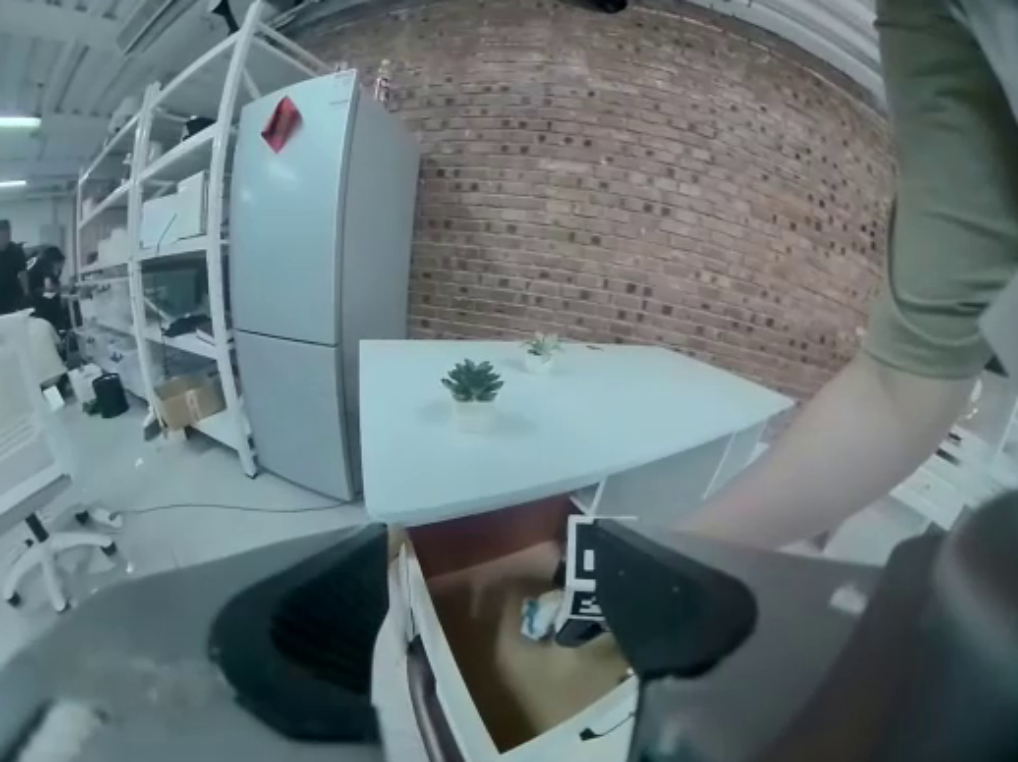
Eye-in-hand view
**How far does the small plant lie from the point of view of this shot? I need it in cm. Answer in a sentence.**
The distance between the lens and the small plant is 34.7 cm.

**Not the length, the width: how wide is the small plant? I need it in cm. Answer in a sentence.**
The physical width of the small plant comes out to 6.2 cm.

**What's the z-distance of the grey fridge from the camera? I need it in cm. Answer in a sentence.**
From the viewpoint of this photo, the grey fridge is 77.9 cm away.

